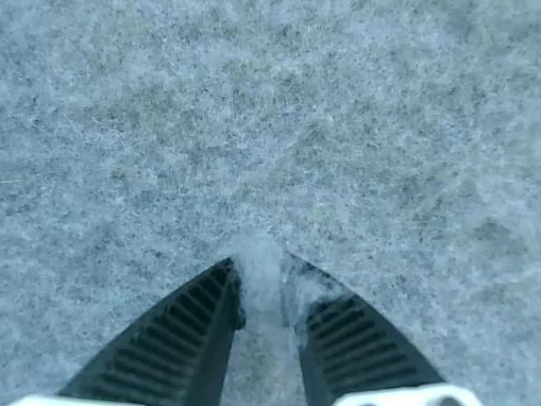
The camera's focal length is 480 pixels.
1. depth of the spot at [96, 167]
14 cm.
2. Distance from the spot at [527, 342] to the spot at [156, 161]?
11 cm.
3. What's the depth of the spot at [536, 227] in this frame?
13 cm.
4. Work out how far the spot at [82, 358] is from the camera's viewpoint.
13 cm.
